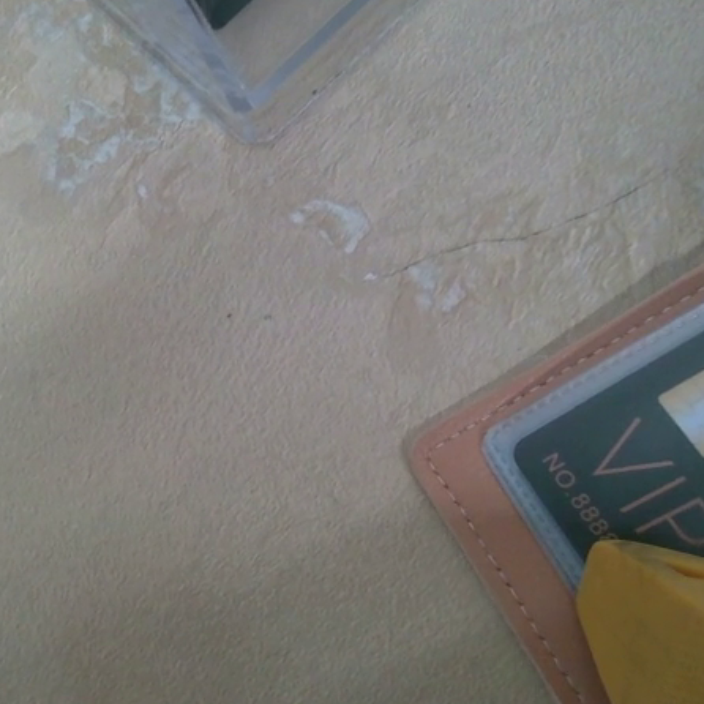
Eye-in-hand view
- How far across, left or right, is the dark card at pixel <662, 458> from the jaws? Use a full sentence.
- To line the gripper up with the dark card at pixel <662, 458>, it needs to move 60 mm to the right.
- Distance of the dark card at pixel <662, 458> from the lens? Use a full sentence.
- The distance from the camera to the dark card at pixel <662, 458> is 93 mm.
